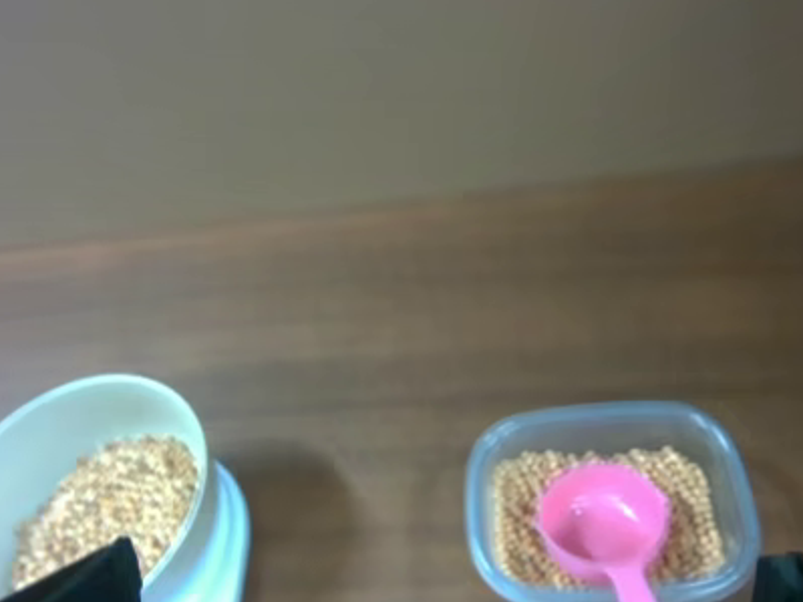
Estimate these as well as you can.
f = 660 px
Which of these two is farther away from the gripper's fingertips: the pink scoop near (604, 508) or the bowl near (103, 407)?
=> The bowl.
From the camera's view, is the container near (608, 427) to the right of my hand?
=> Yes.
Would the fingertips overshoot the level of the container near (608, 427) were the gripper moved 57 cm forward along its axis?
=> Yes.
